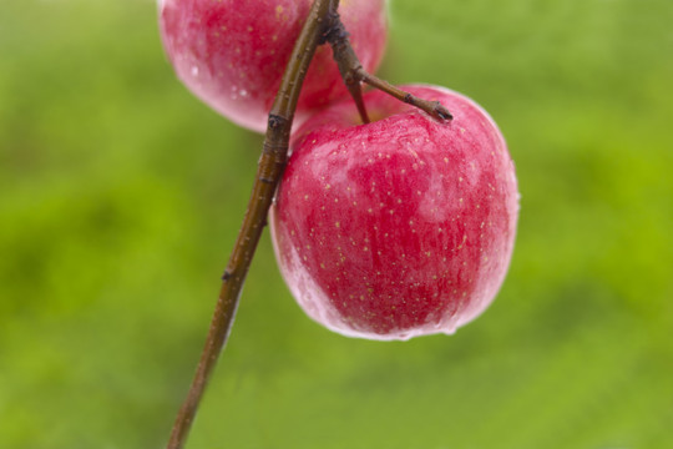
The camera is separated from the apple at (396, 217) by 28.8 cm.
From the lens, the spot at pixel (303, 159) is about 29.7 cm away.
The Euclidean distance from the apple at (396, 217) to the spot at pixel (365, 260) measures 1.6 cm.
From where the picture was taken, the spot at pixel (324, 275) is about 30.0 cm away.
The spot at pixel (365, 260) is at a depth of 29.2 cm.
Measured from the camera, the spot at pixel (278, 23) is 29.7 cm away.
